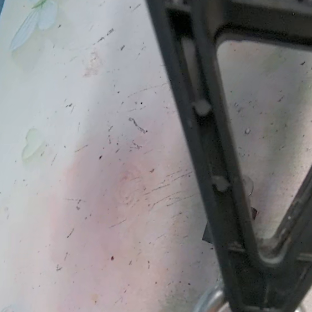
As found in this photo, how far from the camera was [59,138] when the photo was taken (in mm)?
419

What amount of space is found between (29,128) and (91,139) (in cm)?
10.4

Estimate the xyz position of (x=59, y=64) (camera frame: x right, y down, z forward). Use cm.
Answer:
(-9.6, -8.5, 47.0)

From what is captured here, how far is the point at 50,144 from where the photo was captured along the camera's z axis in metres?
0.43

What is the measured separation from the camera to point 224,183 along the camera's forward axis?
7.9 cm

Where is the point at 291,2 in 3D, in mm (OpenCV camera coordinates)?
(24, -24, 67)

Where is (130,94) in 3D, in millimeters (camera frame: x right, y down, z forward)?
(-19, -48, 376)

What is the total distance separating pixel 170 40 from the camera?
0.07 metres

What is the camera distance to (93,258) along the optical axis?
12.82 inches

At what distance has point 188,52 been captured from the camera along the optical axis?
0.07 meters

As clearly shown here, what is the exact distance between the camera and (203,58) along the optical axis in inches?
2.74

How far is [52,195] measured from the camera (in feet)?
1.29

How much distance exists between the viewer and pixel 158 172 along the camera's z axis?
12.44 inches

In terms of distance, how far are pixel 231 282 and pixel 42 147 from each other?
14.73 inches

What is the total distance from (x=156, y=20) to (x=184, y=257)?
8.62 inches

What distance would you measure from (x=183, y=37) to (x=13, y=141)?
42.7 centimetres
